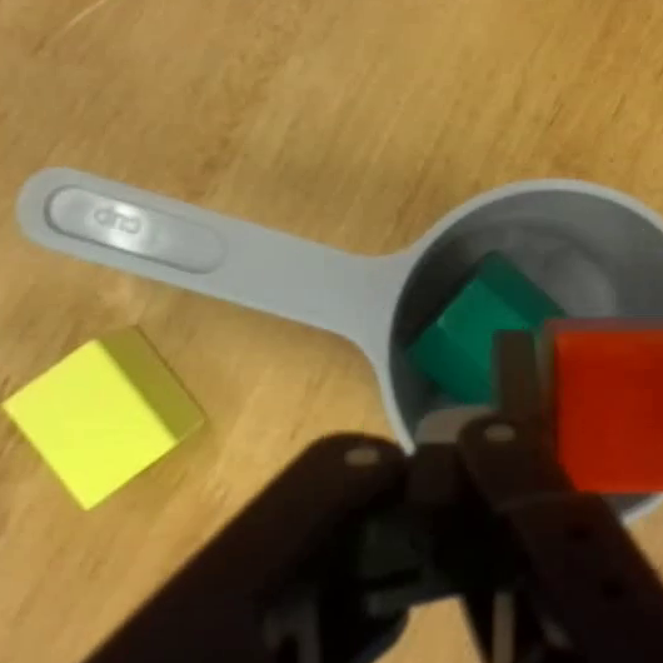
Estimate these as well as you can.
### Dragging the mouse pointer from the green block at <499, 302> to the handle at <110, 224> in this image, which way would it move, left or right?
left

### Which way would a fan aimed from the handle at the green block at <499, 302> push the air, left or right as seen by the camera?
right

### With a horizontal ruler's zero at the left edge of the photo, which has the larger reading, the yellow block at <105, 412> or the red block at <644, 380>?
the red block

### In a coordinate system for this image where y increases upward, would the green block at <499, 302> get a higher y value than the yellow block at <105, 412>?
yes

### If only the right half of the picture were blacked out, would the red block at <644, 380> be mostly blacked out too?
yes

